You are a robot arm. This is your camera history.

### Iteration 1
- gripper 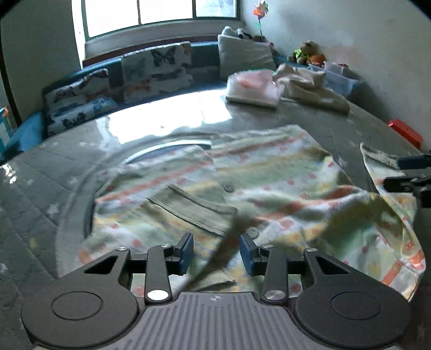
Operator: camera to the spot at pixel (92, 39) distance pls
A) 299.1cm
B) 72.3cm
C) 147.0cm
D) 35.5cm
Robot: C
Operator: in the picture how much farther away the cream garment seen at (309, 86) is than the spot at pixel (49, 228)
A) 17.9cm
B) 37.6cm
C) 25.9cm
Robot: C
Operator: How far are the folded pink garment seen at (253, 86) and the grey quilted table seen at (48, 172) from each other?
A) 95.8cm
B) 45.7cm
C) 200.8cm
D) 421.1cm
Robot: B

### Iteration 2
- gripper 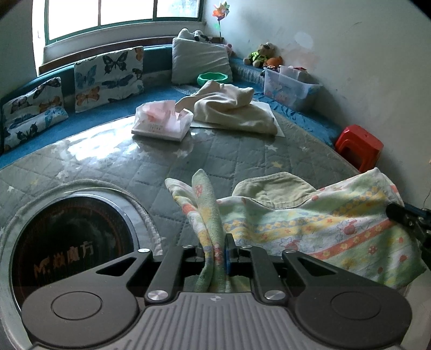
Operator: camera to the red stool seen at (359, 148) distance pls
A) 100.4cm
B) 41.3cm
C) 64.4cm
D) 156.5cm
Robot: A
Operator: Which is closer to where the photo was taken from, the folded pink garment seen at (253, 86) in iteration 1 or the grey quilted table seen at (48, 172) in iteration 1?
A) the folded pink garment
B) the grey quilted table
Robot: B
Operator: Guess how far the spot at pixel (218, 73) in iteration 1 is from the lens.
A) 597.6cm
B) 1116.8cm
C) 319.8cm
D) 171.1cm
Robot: D
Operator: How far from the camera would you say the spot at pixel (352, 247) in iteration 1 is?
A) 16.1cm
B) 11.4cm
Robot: A
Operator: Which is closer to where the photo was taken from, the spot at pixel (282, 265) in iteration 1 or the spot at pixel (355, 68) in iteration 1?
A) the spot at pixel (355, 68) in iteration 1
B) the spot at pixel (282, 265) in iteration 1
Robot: B
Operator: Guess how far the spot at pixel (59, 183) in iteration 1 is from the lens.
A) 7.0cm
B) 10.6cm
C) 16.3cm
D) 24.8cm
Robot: D
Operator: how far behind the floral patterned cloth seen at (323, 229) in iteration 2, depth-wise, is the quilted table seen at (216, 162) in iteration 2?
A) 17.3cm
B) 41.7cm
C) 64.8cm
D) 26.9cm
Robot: A
